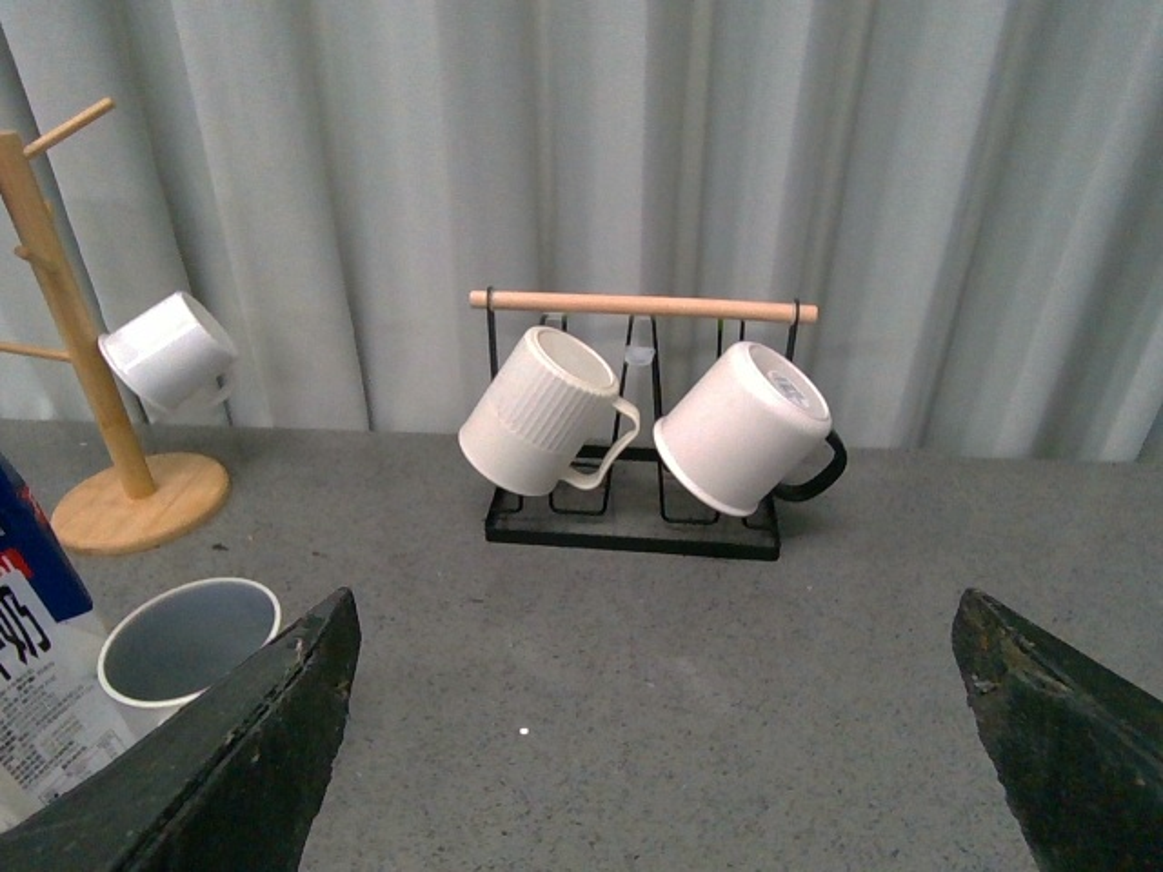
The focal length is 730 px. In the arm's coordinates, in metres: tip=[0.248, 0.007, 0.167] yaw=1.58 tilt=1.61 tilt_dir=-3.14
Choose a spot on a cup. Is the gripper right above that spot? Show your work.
Cup: at (188, 642)
Where the gripper would land: below the picture
Error right in the picture ≈ -0.221 m
Error up in the picture ≈ 0.208 m
Picture right, in the arm's axes = (cos(yaw), sin(yaw)) = (cos(1.58), sin(1.58)) = (-0.009, 1.000)
Picture up, in the arm's axes = (-sin(yaw), cos(yaw)) = (-1.000, -0.009)
Move = error right × picture right + error up × picture up = -0.221 × (-0.009, 1.000) + 0.208 × (-1.000, -0.009) = (-0.206, -0.223) m
New position = tip + move = (0.248, 0.007) + (-0.206, -0.223) = (0.042, -0.216) m
Length of the move = √((-0.206)² + (-0.223)²) = 0.304 m
Lined up (within 0.02 m)? 0.304 ≥ 0.02, so no
